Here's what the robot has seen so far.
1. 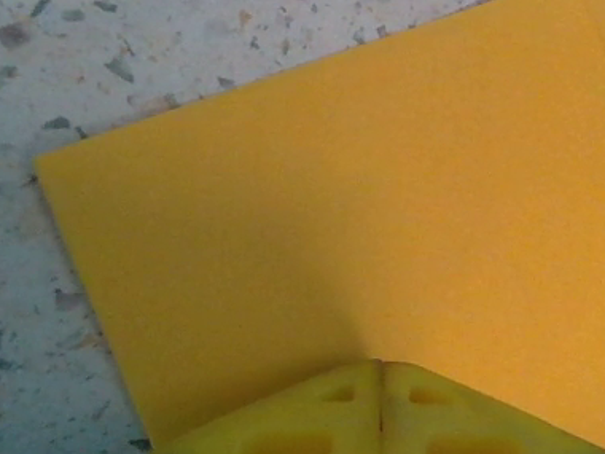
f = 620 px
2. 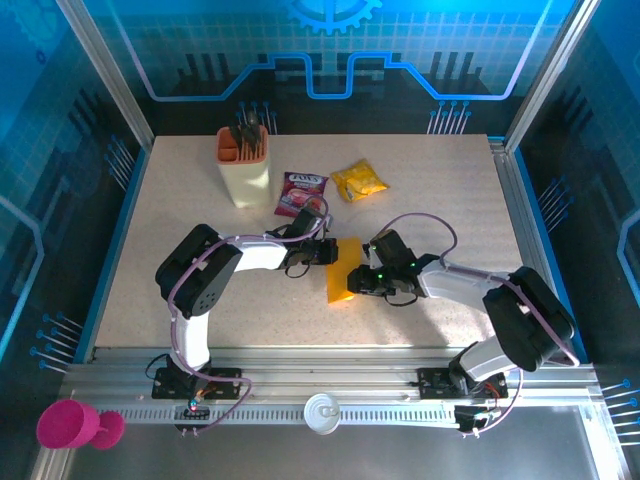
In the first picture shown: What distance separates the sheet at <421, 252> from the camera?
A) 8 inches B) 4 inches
B) 4 inches
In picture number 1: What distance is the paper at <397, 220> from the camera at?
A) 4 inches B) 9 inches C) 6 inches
A) 4 inches
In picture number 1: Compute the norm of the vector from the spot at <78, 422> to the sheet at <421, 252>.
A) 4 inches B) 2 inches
B) 2 inches
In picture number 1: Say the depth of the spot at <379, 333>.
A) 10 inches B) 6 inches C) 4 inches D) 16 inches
C) 4 inches
